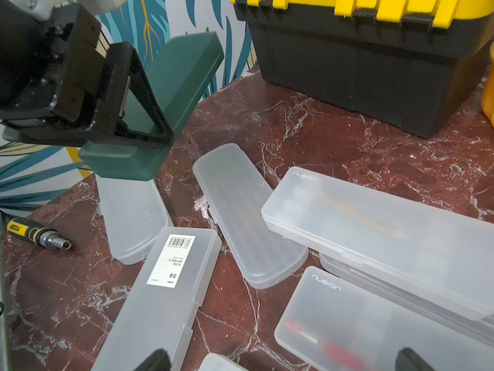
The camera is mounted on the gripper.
To slide the yellow-and-black screwdriver seen at (39, 234) to the nearest side edge of the photo, which way should it move, right or left?
Options: left | right
left
If an object at the centre and the barcode-sticker case seen at (162, 308) were listed from left to right, would the barcode-sticker case seen at (162, 308) be listed before or after the centre object?
Options: before | after
before
Which way, left or right, should a helper shove the yellow-and-black screwdriver seen at (39, 234), as seen by the camera, so the gap between it and the gripper grows?
Options: left | right
left
